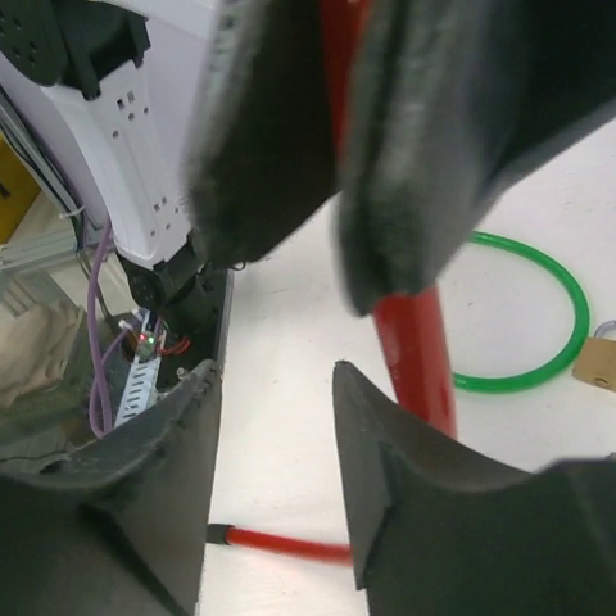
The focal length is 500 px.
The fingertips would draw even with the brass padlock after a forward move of 14.5 centimeters.
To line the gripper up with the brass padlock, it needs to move 27.1 centimeters to the right.
